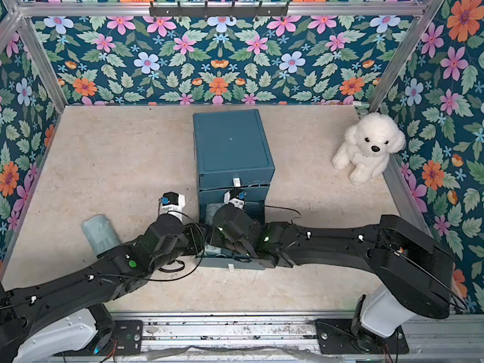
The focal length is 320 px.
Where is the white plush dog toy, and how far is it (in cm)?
(369, 144), 90.7 cm
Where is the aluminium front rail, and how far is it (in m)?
(295, 349), 0.738 m
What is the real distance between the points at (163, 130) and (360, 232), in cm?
76.6
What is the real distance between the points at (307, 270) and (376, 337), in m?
0.23
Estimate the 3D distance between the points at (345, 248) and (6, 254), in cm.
89.8
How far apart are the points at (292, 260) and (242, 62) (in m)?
0.71
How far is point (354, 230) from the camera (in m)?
0.52
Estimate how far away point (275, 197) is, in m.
1.00
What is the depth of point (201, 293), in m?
0.82
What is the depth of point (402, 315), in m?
0.54
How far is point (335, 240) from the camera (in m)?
0.53
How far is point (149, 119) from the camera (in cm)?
118.5
